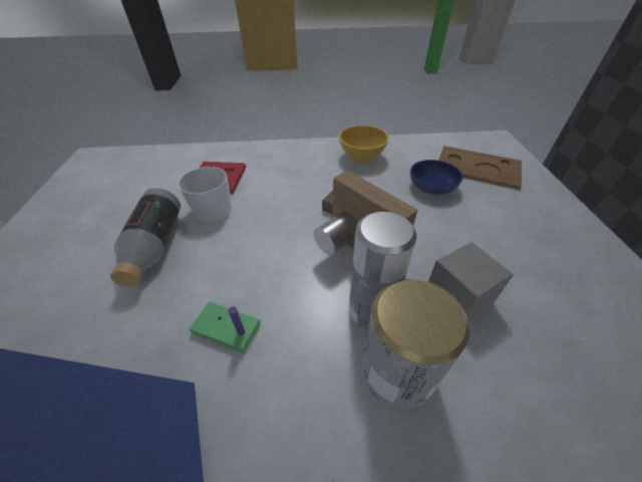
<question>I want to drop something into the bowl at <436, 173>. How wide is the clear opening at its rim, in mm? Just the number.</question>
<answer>79</answer>
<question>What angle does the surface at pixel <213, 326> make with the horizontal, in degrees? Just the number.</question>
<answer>0</answer>
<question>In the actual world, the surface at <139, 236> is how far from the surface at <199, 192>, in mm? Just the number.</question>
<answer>141</answer>
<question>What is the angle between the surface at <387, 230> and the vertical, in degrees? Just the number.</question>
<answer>90</answer>
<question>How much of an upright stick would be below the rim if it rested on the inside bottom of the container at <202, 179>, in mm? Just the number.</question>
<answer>52</answer>
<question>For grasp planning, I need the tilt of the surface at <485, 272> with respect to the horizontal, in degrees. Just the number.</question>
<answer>0</answer>
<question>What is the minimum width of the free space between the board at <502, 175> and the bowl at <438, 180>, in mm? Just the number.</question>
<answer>13</answer>
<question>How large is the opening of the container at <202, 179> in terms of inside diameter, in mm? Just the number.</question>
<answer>67</answer>
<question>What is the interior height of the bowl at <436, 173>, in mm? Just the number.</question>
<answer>22</answer>
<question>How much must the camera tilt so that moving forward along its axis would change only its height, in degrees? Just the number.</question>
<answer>44</answer>
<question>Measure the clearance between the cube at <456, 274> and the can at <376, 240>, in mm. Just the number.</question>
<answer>50</answer>
